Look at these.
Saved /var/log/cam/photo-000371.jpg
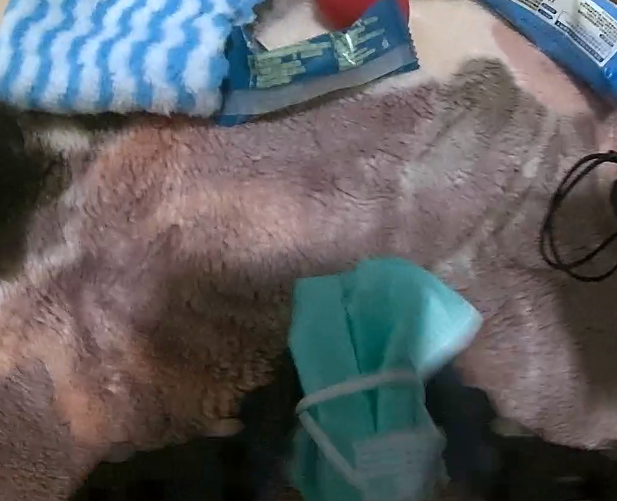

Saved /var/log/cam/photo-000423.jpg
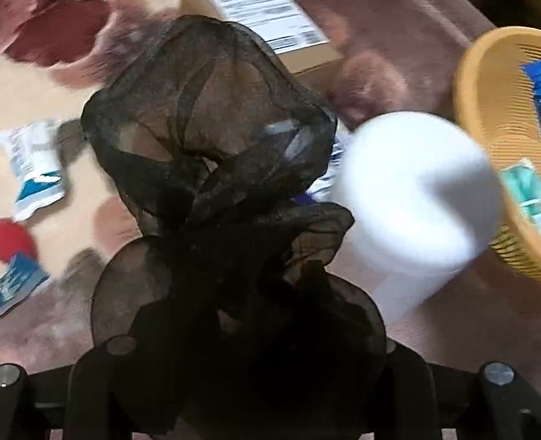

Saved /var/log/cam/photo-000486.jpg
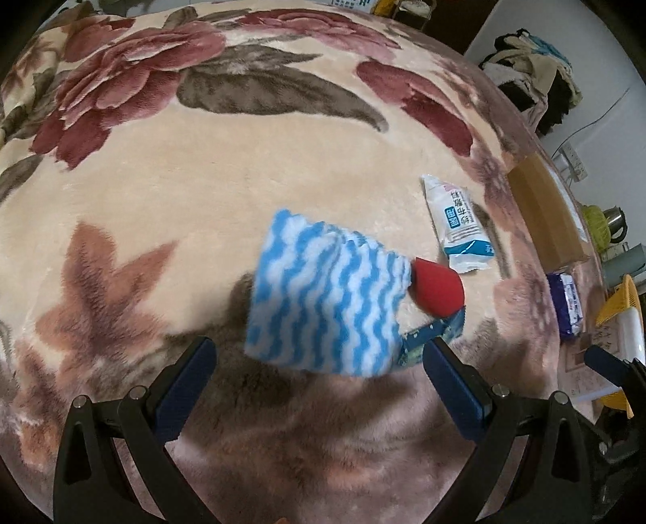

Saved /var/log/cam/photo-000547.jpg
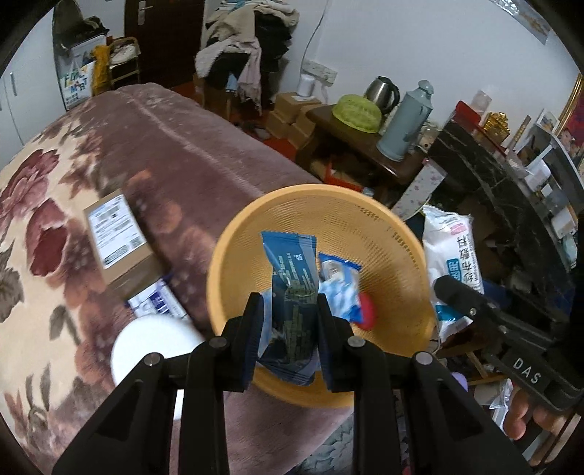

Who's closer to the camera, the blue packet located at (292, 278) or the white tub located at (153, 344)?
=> The blue packet
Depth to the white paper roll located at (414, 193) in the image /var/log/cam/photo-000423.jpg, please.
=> 7.6 in
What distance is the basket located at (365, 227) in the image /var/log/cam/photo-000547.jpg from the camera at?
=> 12.9 in
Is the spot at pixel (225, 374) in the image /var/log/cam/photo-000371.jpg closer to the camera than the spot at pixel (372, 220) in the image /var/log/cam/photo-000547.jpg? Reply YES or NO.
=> YES
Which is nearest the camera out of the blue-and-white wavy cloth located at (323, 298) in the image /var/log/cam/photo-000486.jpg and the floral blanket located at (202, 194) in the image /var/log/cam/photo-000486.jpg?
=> The blue-and-white wavy cloth
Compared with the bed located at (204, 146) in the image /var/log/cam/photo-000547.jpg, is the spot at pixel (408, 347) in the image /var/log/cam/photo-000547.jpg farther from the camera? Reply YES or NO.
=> NO
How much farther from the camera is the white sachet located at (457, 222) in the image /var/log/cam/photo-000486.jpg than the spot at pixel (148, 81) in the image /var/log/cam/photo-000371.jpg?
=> 3.9 in
